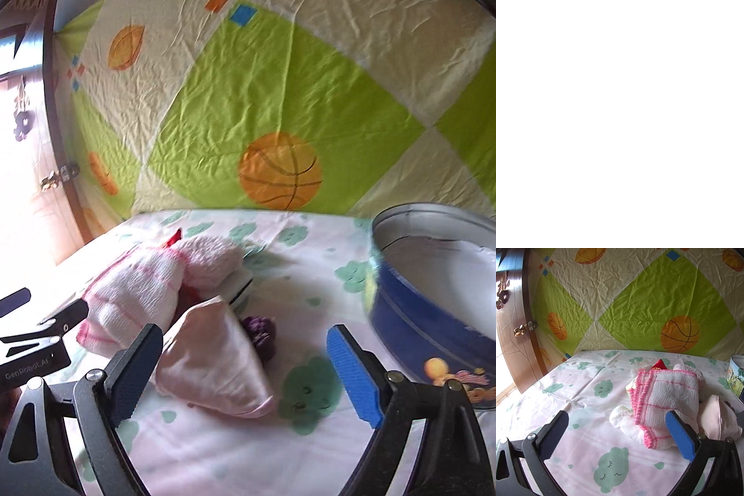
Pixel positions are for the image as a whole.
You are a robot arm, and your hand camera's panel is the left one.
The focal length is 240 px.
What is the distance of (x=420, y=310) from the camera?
117 millimetres

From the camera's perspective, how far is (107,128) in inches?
18.91

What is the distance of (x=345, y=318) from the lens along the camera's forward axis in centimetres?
20.3

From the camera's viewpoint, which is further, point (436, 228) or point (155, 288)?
point (436, 228)

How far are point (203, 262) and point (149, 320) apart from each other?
7.2cm

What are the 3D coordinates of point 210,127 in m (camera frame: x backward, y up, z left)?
(-0.375, 0.216, 0.064)

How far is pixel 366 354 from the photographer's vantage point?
0.08 metres

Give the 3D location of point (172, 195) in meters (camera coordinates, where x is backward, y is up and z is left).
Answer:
(-0.524, 0.126, 0.178)

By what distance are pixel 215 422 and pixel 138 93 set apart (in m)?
0.57

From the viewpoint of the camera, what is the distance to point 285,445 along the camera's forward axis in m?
0.11

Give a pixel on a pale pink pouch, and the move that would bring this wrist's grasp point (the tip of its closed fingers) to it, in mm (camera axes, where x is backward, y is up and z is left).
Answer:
[215,359], offset (-18, -31, 21)

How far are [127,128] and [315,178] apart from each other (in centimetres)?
44.2

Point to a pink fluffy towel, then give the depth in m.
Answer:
(210,259), 0.217 m

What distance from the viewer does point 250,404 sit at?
0.408 feet

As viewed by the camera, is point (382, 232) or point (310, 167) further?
point (310, 167)

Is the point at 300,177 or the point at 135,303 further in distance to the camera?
the point at 300,177

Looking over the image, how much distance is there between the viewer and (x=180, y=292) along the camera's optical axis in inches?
8.23

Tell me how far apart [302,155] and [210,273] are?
246 mm

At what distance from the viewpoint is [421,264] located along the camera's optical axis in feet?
0.79

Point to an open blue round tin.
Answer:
(451, 305)
